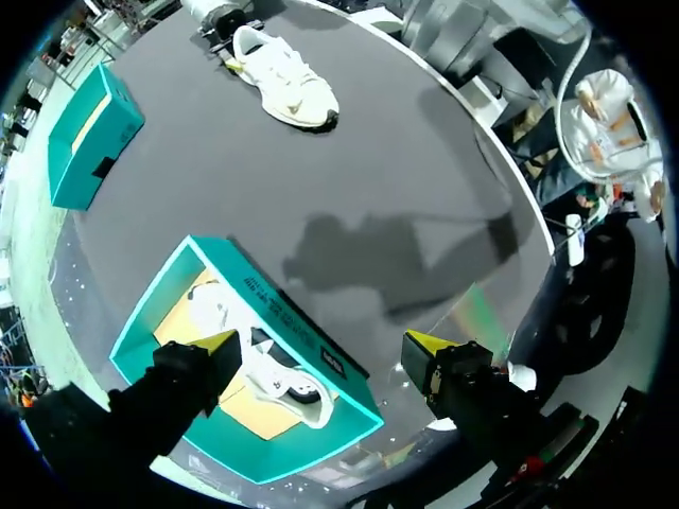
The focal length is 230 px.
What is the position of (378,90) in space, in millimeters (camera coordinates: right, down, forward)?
(99, -351, 383)

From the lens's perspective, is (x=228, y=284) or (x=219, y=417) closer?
(x=228, y=284)

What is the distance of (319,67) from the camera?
1.211ft

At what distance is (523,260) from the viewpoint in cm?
43.3

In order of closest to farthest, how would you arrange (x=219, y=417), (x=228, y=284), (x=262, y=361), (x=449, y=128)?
(x=228, y=284) < (x=262, y=361) < (x=219, y=417) < (x=449, y=128)

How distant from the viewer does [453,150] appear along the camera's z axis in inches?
15.85

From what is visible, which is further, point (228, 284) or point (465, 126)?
point (465, 126)

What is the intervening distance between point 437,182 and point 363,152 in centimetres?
16.1

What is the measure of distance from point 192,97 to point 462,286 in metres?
0.730

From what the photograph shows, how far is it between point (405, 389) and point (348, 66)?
2.397 feet

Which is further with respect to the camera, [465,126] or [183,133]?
[465,126]

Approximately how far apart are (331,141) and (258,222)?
0.197 metres

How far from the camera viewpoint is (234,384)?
365 millimetres

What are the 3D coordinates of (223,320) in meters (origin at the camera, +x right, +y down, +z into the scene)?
(-0.158, 0.097, 0.290)

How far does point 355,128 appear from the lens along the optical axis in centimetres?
38.1

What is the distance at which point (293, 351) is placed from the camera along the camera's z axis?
24.2 cm

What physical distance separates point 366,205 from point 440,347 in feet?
1.079

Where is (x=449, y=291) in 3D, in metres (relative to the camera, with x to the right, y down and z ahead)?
(0.237, 0.075, 0.408)

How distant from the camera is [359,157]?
383 mm

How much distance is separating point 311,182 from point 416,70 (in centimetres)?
41.8

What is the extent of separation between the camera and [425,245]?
0.400 meters

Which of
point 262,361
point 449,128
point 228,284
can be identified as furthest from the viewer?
point 449,128

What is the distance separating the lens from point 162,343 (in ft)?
1.136
